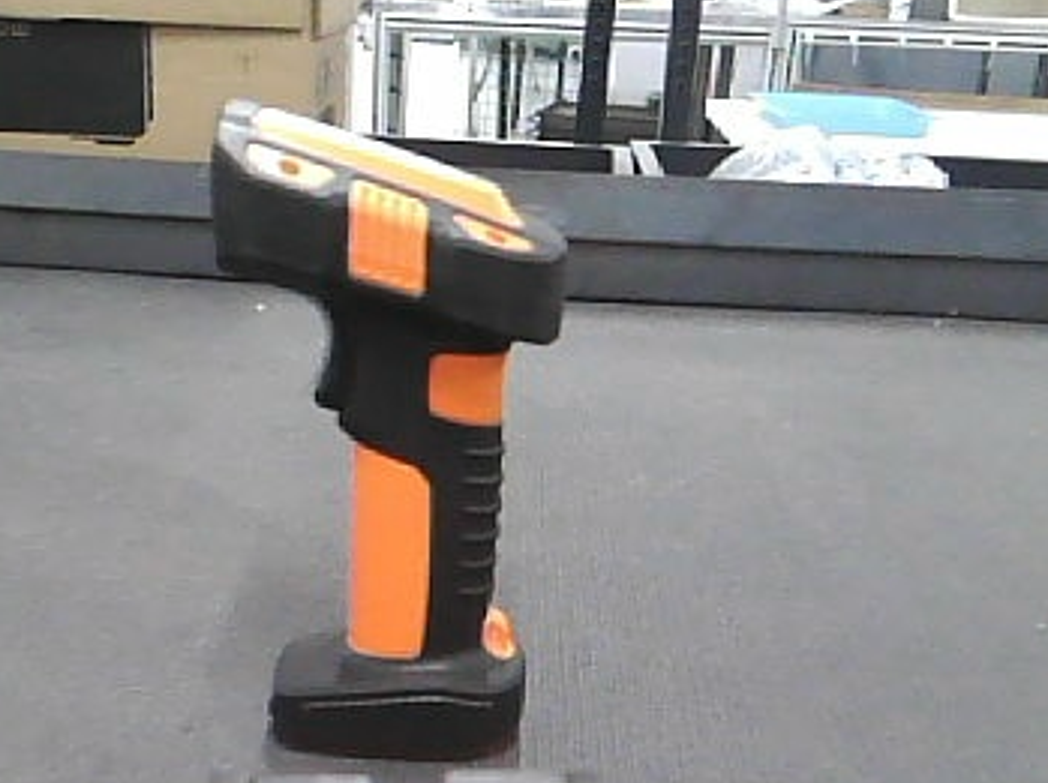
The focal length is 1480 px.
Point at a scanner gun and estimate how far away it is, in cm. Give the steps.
Position in the image: (406, 436)
Edge pixels: (388, 145), (388, 757)
Apparent span = 757 - 145 = 612 px
Real span ≈ 18.2 cm
Depth = focal length * real span / apparent span = 1480 * 18.2 / 612 = 44.0 cm
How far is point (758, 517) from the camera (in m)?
0.646
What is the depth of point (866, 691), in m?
0.502
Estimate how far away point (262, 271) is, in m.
0.392
